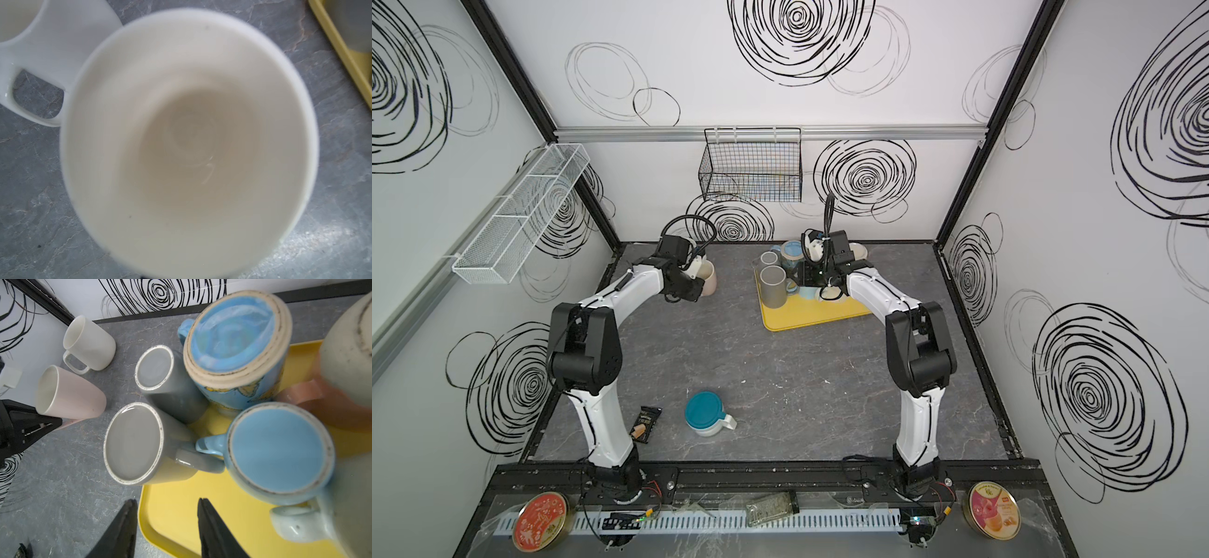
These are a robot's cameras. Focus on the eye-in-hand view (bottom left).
how far is the pink mug @ column 74, row 396 off the gripper centerline, left or right?
1) 160 millimeters to the left
2) 160 millimeters to the right
-> 1)
The white mug @ column 91, row 344: offset from the fingertips, in the hand frame?
1) 165 millimeters to the right, then 67 millimeters down, then 320 millimeters forward
2) 165 millimeters to the left, then 67 millimeters up, then 320 millimeters forward
3) 165 millimeters to the left, then 67 millimeters down, then 320 millimeters forward
4) 165 millimeters to the right, then 67 millimeters up, then 320 millimeters forward
-> 2)
How far away along the pointing direction is the pink mug @ column 74, row 396 from the gripper fingertips?
1) 438 millimeters
2) 202 millimeters
3) 94 millimeters
-> 2)
